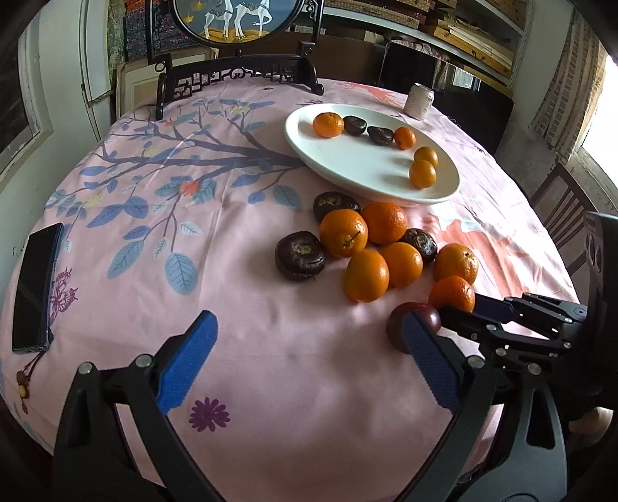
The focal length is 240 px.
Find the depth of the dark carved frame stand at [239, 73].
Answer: It's 42.4 cm away.
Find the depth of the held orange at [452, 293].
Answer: It's 16.0 cm away.
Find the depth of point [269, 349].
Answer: It's 15.0 cm away.
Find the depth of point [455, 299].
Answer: It's 15.7 cm away.
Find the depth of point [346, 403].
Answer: It's 13.1 cm away.
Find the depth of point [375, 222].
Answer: It's 19.6 cm away.
